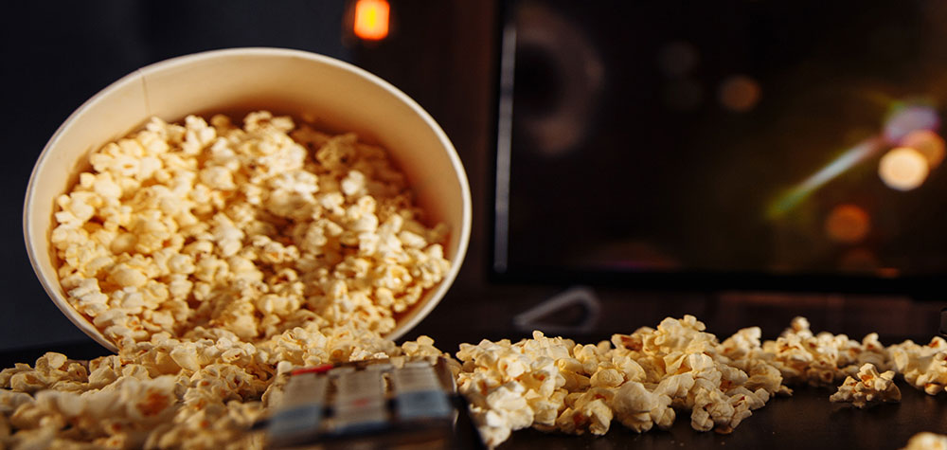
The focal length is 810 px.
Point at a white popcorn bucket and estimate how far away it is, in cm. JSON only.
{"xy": [235, 98], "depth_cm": 36.4}
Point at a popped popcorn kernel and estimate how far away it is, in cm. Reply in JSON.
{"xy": [867, 387], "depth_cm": 28.3}
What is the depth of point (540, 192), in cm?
52.1
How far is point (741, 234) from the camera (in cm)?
49.2
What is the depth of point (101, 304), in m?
0.31
